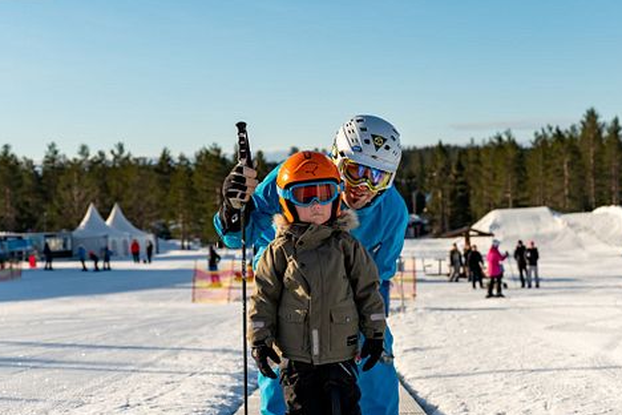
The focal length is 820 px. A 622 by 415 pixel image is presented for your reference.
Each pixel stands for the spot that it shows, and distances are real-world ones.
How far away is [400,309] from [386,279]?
15178 mm

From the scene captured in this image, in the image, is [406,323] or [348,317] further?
[406,323]

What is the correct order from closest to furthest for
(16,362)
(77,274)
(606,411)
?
(606,411)
(16,362)
(77,274)

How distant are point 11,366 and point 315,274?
8539mm

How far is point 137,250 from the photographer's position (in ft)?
176

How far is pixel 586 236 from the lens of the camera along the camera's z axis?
62172 millimetres

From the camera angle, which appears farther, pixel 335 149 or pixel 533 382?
pixel 533 382

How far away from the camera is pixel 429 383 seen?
9356 mm

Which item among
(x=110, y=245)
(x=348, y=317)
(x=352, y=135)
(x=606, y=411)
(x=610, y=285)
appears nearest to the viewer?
(x=348, y=317)

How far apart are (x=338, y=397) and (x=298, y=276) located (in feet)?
2.09

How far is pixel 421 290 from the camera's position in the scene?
1087 inches

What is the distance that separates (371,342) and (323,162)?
3.08 feet

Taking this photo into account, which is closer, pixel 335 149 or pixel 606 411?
pixel 335 149

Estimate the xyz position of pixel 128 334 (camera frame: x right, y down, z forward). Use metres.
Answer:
(-3.38, 2.35, 15.23)

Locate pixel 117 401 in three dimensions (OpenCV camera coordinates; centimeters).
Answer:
(-195, 195, 828)

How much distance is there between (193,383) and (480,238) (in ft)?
178

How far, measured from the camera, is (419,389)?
358 inches

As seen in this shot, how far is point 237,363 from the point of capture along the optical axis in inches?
436

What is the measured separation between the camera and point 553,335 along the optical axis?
552 inches

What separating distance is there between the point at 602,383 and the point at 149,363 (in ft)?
19.4

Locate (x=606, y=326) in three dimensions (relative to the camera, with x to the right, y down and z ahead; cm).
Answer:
(557, 224, 1533)

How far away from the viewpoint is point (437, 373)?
10.1m

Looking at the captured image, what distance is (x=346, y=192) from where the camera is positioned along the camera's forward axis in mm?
4733
